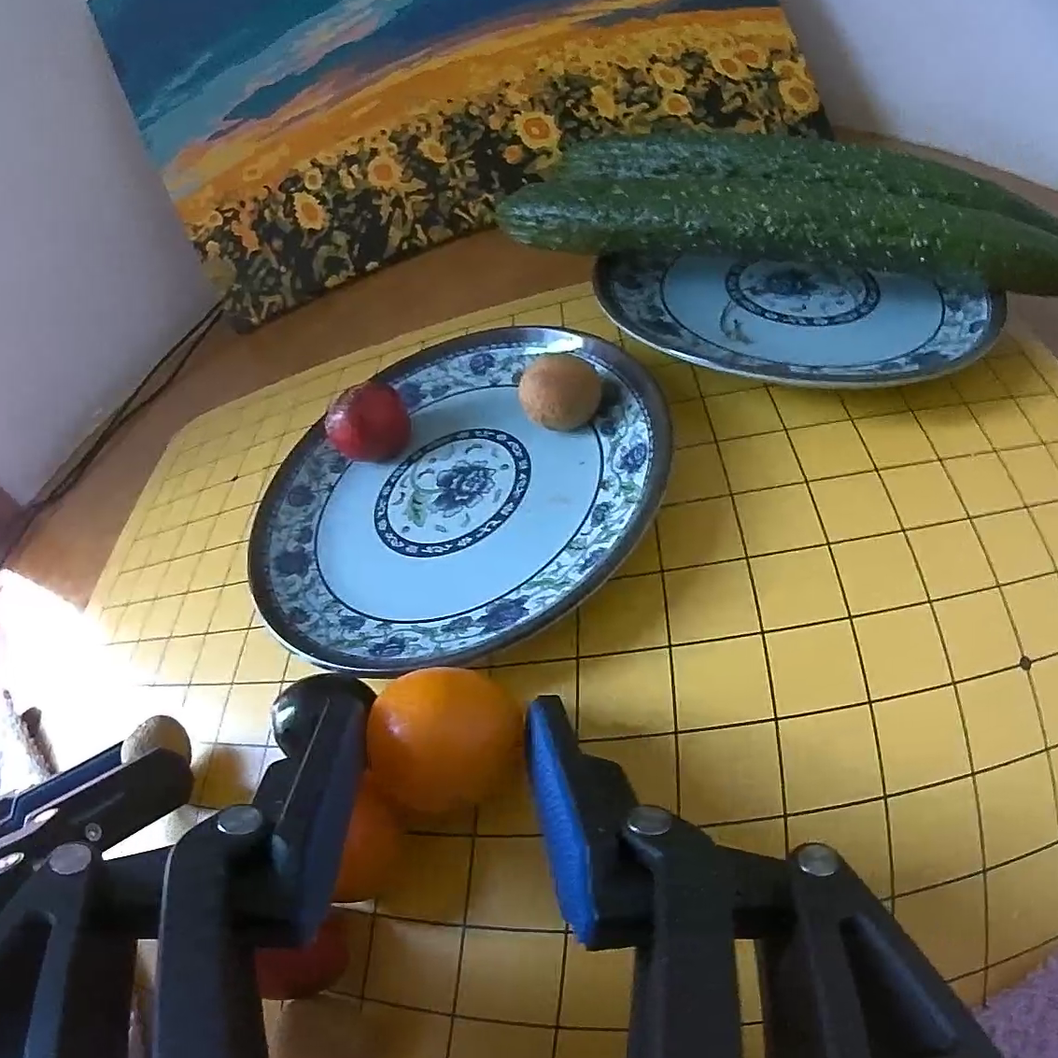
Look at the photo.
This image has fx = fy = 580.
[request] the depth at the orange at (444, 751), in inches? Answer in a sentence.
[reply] The camera sees the orange at (444, 751) at a depth of 4.4 in.
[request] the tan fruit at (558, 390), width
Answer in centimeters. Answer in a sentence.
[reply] To fit around the tan fruit at (558, 390), the fingers should spread 2.7 cm.
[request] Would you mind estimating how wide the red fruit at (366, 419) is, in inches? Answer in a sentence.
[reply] To fit around the red fruit at (366, 419), the fingers should spread 1.2 in.
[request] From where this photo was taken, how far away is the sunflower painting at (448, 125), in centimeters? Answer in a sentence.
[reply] The estimated depth of the sunflower painting at (448, 125) from the camera is 30.8 cm.
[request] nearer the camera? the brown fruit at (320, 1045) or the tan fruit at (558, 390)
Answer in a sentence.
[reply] Out of the brown fruit at (320, 1045) and the tan fruit at (558, 390), closest to the camera is the brown fruit.
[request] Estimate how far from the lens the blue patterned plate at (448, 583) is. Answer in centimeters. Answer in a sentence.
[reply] The blue patterned plate at (448, 583) is at a depth of 16.7 cm.
